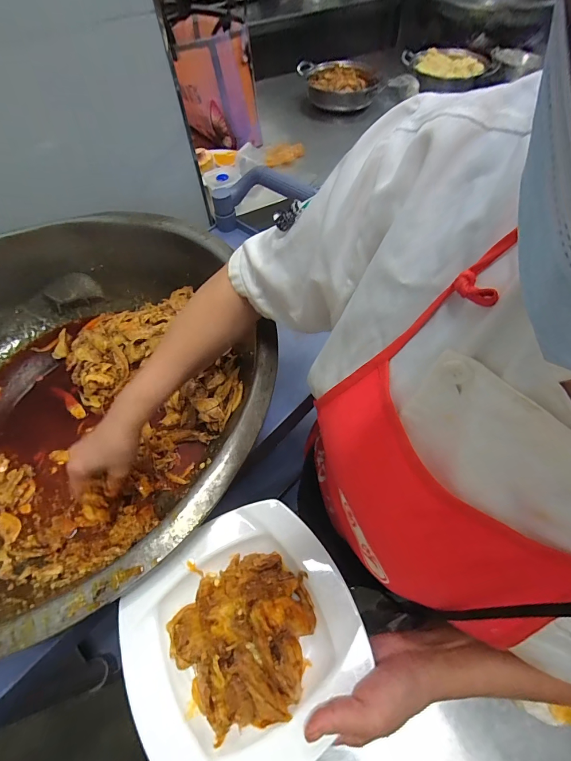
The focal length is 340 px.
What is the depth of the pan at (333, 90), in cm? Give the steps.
Opposite edges: (299, 75), (379, 76)
Real span ≈ 24.5 cm
Span in the image = √((379 - 299)² + (76 - 75)²) = 80 px
Distance from the camera = focal length × real span / span in the image = 340 × 24.5 / 80 = 104.1 cm
